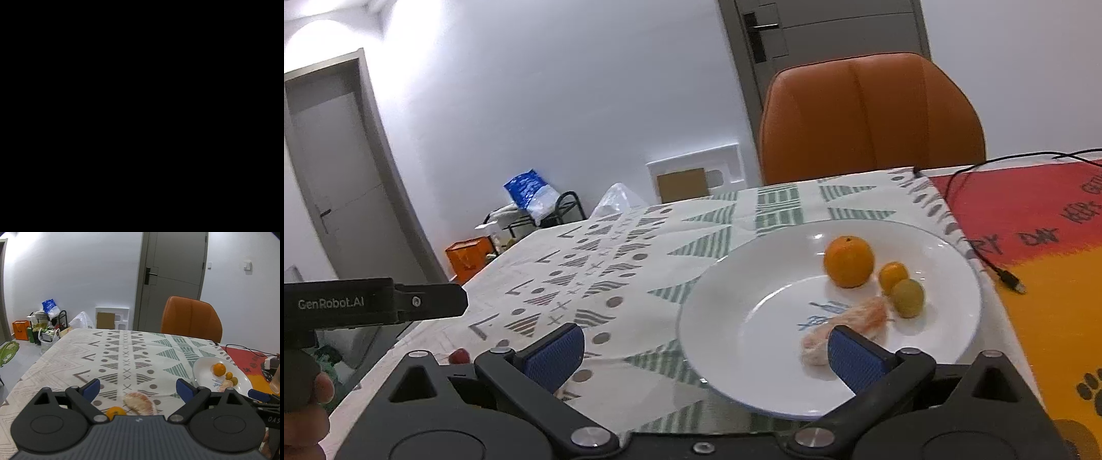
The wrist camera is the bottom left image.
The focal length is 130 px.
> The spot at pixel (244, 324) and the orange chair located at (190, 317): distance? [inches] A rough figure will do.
About 22 in.
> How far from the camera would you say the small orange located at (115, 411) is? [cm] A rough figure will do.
About 20 cm.
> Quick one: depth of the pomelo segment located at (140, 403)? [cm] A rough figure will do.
About 24 cm.
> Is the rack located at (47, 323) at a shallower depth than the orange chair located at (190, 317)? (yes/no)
No.
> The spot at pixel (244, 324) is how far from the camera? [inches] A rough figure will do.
About 33 in.
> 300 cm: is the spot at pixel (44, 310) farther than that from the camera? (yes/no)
No.
